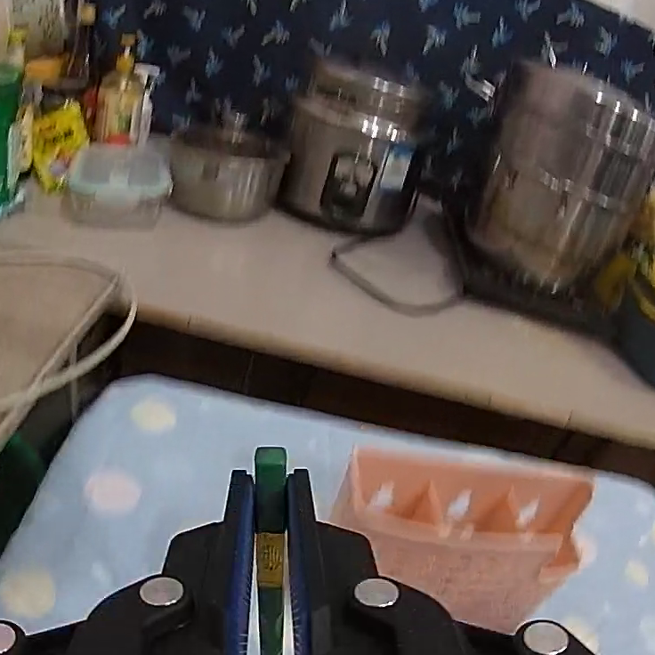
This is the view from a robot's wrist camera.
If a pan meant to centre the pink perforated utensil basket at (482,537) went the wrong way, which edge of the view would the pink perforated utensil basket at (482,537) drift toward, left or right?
Right.

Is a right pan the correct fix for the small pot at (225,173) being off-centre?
No.

